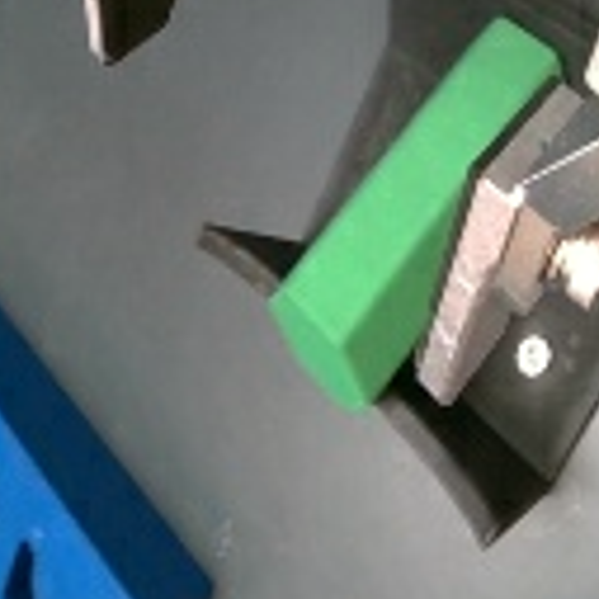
Operator: What depth would a depth sensor at the camera report for the point at column 332, row 502?
(A) 0.220 m
(B) 0.311 m
Robot: B
Operator: I'd like the distance from the camera to the point at column 124, row 2.
(A) 0.305 m
(B) 0.204 m
(C) 0.137 m
(D) 0.092 m
Robot: C
Operator: Which one is more distant from the lens: the point at column 374, row 124 or the point at column 351, row 290?
(A) the point at column 374, row 124
(B) the point at column 351, row 290
Robot: A
